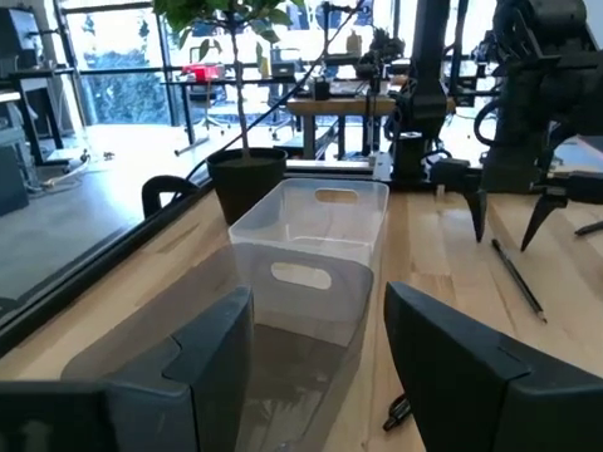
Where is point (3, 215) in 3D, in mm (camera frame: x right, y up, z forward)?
(-2141, 77, 2778)

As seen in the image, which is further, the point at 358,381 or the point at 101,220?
the point at 101,220

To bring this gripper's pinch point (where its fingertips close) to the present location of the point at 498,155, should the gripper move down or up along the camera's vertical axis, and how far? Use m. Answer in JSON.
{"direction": "up", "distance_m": 0.097}

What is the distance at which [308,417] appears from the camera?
0.291 metres

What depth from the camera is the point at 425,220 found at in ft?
2.030

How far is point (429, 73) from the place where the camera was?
0.648m

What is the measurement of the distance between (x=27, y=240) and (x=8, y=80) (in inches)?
69.05

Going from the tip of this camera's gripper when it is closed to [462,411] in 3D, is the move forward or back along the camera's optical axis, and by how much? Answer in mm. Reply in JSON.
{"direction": "back", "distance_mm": 39}

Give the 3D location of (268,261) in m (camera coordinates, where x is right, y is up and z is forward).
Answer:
(-0.030, -0.032, 0.366)

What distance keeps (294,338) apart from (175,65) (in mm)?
4151

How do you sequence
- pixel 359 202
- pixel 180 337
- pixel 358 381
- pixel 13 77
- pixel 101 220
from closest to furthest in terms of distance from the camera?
pixel 180 337 → pixel 358 381 → pixel 359 202 → pixel 101 220 → pixel 13 77

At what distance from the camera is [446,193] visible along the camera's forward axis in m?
0.723

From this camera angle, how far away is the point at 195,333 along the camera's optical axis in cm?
7.4

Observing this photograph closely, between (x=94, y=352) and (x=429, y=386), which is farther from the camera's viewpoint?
(x=94, y=352)

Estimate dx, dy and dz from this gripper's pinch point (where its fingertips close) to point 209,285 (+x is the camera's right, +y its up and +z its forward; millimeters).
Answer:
(-85, -32, 241)

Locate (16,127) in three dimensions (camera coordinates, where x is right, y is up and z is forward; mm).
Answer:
(-2279, 790, 3113)

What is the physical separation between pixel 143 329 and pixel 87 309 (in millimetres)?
179

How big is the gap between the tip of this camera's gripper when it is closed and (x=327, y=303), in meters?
0.253

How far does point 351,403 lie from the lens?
0.303 metres

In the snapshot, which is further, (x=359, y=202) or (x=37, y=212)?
(x=37, y=212)

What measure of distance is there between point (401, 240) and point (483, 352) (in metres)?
0.499

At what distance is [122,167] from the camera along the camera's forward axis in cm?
383.6

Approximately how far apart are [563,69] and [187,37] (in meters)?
0.439

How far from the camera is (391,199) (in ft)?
2.331

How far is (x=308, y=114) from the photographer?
73.44 inches

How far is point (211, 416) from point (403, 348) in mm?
47

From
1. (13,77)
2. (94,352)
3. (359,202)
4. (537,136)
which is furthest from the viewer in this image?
(13,77)
